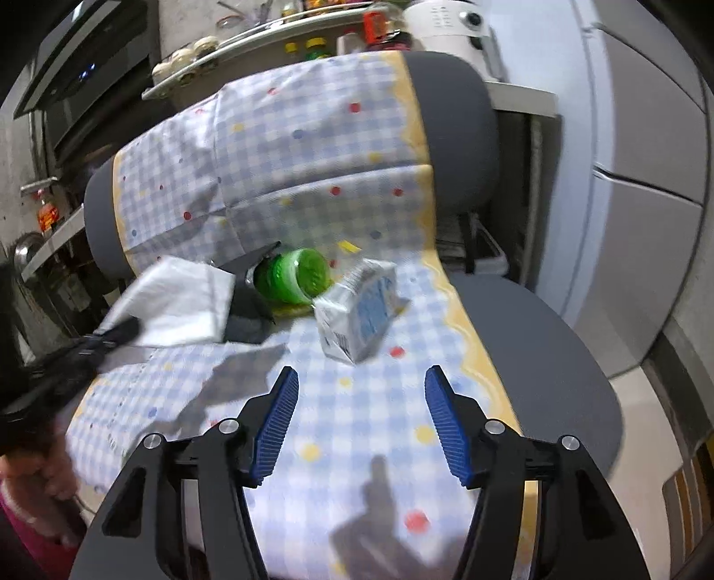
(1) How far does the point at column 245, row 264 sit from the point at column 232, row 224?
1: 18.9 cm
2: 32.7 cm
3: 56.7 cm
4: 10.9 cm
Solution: 4
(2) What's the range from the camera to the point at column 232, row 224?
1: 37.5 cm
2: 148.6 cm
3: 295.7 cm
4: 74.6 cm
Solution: 1
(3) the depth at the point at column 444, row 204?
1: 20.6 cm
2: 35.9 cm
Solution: 2
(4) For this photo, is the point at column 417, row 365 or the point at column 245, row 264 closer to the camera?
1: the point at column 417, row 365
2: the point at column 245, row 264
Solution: 1
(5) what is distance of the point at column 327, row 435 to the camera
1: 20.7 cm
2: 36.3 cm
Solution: 1
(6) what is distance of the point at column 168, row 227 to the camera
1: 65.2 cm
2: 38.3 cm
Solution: 2
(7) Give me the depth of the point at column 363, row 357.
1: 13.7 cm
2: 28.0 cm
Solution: 2
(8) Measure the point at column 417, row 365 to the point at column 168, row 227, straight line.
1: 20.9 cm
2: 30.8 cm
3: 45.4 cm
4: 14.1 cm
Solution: 3
